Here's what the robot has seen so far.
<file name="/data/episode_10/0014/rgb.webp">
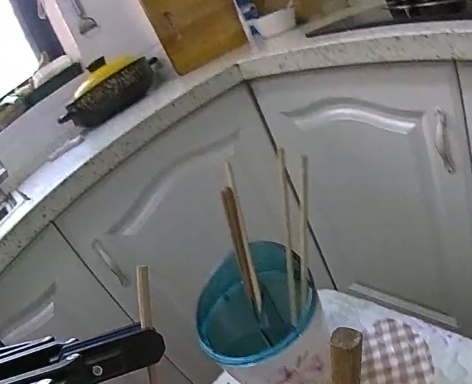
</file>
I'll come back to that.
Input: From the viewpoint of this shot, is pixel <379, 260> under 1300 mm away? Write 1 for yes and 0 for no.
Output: 1
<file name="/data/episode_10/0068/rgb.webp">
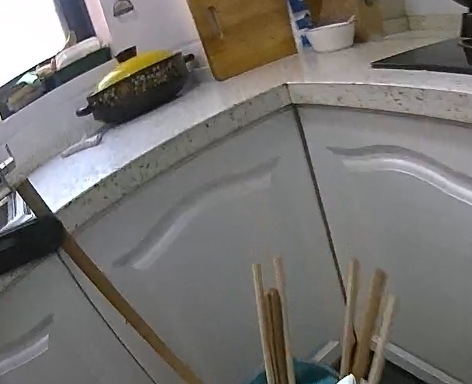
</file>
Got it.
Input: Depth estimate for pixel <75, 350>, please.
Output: Close to 579 mm.
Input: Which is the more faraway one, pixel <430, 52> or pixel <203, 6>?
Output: Pixel <203, 6> is the farther one.
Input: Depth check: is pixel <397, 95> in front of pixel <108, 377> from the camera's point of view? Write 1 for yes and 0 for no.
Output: 1
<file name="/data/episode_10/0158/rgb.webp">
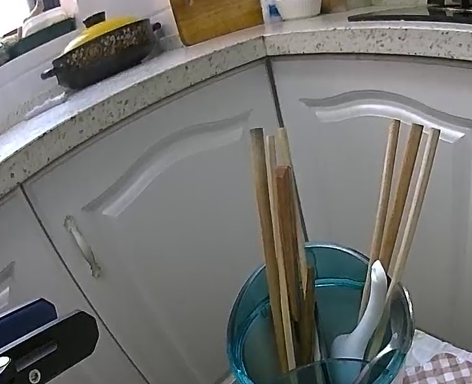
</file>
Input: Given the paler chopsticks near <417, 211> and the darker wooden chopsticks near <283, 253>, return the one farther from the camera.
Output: The darker wooden chopsticks is more distant.
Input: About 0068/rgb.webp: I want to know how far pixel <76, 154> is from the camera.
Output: It's roughly 852 mm from the lens.
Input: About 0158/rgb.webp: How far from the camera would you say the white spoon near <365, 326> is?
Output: It's roughly 245 mm from the lens.
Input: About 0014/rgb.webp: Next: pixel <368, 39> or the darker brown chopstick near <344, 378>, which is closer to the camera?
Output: The darker brown chopstick near <344, 378>, it seems.
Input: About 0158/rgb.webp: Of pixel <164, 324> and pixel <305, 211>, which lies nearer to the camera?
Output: It looks like pixel <164, 324> is nearer.
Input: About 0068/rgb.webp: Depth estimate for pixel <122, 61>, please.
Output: 931 mm from the camera.
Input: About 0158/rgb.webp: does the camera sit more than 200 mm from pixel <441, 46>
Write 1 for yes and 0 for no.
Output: 1
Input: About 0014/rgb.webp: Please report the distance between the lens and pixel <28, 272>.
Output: The depth is 613 mm.
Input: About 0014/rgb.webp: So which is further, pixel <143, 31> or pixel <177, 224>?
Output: Pixel <143, 31> is the farther one.
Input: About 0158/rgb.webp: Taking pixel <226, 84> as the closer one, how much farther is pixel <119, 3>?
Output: by 351 mm
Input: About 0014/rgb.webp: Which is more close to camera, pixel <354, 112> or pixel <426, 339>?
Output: The nearer one is pixel <426, 339>.
